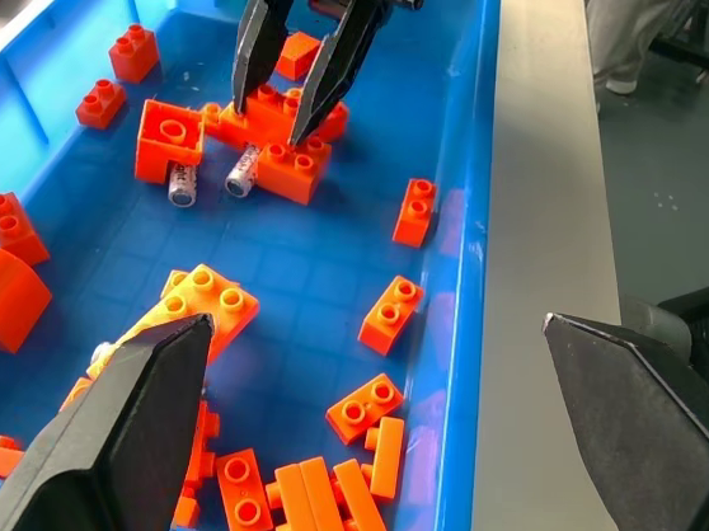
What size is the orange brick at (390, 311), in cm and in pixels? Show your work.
Physical size ≈ 3.4 cm
Opposite edges: (369, 345), (410, 283)
Size in the image = √((410 - 369)² + (345 - 283)²) = 74 px
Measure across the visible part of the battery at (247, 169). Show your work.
Physical size ≈ 2.7 cm
Opposite edges: (231, 194), (260, 152)
Size in the image = √((260 - 231)² + (194 - 152)²) = 51 px
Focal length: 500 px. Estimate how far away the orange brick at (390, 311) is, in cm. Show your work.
Distance from the camera = focal length · physical size / size in the image = 500 · 3.4 / 74 = 23.0 cm
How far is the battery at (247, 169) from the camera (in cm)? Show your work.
Distance from the camera = focal length · physical size / size in the image = 500 · 2.7 / 51 = 26.5 cm
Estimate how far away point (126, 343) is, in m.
0.08
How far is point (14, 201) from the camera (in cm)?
21.7
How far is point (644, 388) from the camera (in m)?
0.07
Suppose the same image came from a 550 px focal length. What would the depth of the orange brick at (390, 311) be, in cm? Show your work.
Distance from the camera = focal length · physical size / size in the image = 550 · 3.4 / 74 = 25.3 cm
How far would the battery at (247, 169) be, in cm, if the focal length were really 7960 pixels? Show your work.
Distance from the camera = focal length · physical size / size in the image = 7960 · 2.7 / 51 = 421.4 cm
